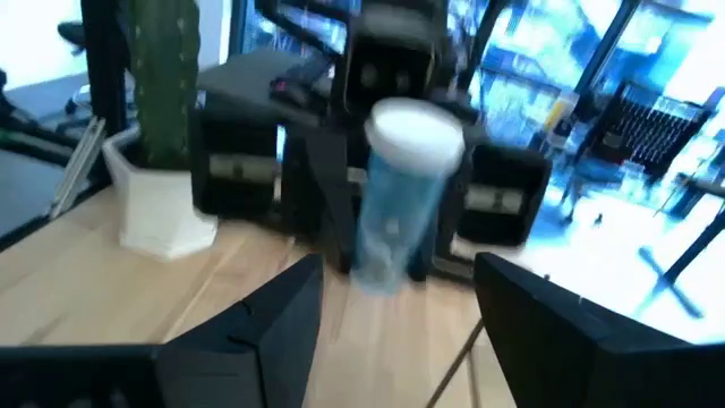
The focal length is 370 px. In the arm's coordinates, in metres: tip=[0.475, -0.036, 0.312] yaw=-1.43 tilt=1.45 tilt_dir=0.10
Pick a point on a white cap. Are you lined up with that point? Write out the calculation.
White cap: at (414, 130)
Where the gripper would land if lowered straight down: (405, 265)
Error right in the picture: about -0.009 m (as if seen from straight overhead; perspective puts the point's pixel right of the landing spot)
Error up in the picture: about 0.011 m
Picture right, in the arm's axes = (cos(yaw), sin(yaw)) = (cos(-1.43), sin(-1.43)) = (0.140, -0.990)
Picture up, in the arm's axes = (-sin(yaw), cos(yaw)) = (0.990, 0.140)
Move = error right * picture right + error up * picture up = -0.009 * (0.140, -0.990) + 0.011 * (0.990, 0.140) = (0.010, 0.010) m
Goal = tip + move = (0.475, -0.036) + (0.010, 0.010) = (0.485, -0.026) m
Distance to move = sqrt(0.010^2 + 0.010^2) = 0.014 m
Lined up (within 0.02 m)? 0.014 < 0.02, so yes
